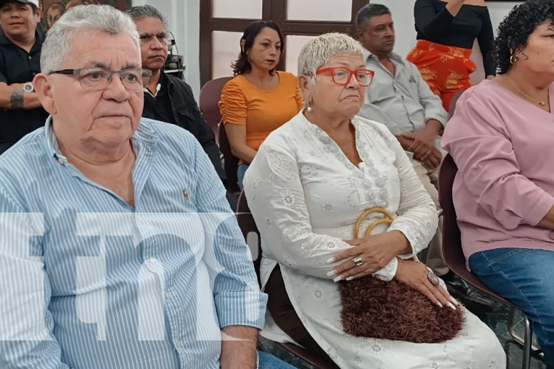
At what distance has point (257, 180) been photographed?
171cm

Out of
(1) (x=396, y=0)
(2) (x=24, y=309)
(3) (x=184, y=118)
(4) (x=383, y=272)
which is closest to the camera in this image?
(2) (x=24, y=309)

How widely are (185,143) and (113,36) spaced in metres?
0.32

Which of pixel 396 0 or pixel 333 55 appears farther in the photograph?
pixel 396 0

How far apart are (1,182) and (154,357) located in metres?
0.47

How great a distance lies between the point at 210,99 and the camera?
367 centimetres

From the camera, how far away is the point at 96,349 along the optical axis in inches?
46.1

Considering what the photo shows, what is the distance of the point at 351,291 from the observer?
5.44 ft

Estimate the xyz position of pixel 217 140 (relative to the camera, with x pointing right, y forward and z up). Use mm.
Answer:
(-350, 3429, 261)

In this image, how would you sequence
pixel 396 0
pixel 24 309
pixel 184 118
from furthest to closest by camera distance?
pixel 396 0, pixel 184 118, pixel 24 309

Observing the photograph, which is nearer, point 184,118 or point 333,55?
point 333,55

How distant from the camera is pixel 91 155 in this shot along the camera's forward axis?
1.28m

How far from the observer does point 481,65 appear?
359 cm

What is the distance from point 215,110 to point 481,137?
2.04 meters

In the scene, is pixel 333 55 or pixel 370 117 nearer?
pixel 333 55

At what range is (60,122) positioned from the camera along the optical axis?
1.27 metres

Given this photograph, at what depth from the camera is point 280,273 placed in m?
1.79

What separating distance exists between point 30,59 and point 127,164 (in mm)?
1780

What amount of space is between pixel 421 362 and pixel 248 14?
4551 millimetres

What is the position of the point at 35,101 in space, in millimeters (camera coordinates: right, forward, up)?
(-1112, 2659, 381)

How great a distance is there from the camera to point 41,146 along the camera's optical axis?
1247 millimetres

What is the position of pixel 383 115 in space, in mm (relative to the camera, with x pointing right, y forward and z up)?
(529, 2935, 346)

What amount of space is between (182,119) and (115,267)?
1.40 m
